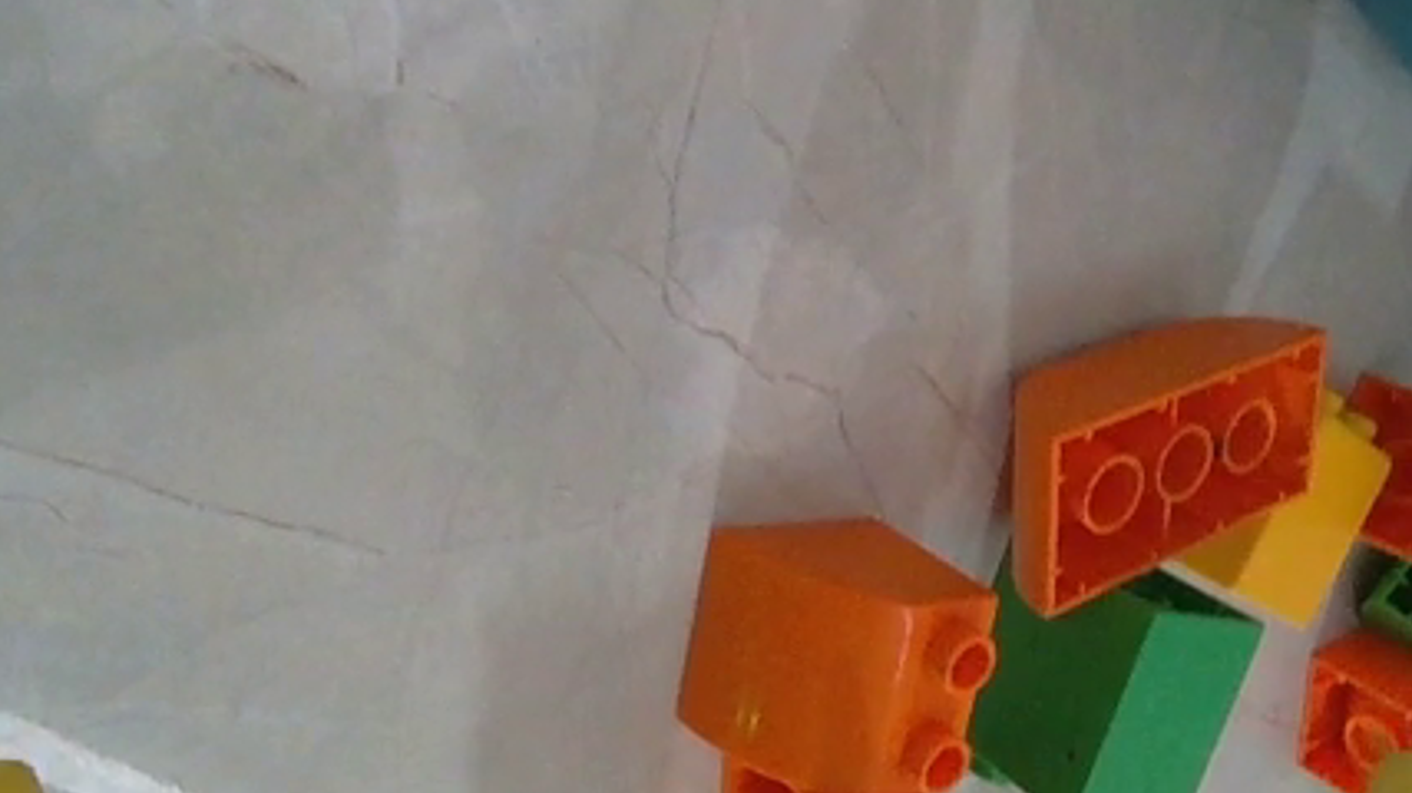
Question: To put the orange brick @ (x=838, y=662) where the green cube @ (x=1102, y=708) is, should it go right or left in the photo?
Answer: right

Question: I need to know whether the orange brick @ (x=838, y=662) is too wide for fingers that open to 3 cm. Is it? (Y/N)
Answer: Y

